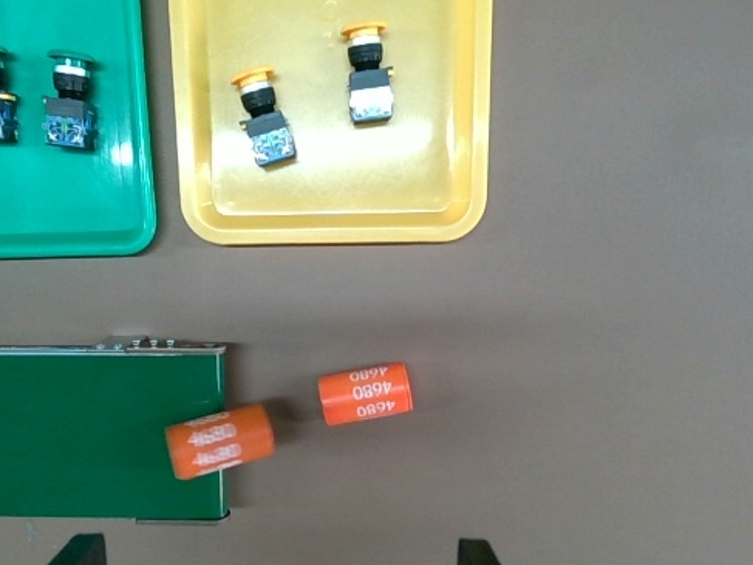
<question>Would pulling the orange cylinder near (215, 441) to the left bring it closer to the centre of the photo?</question>
<answer>No.</answer>
<question>What sign is the orange cylinder near (215, 441)'s horizontal offset from centre if leftward counts as positive, negative or positive?</question>
<answer>Positive.</answer>
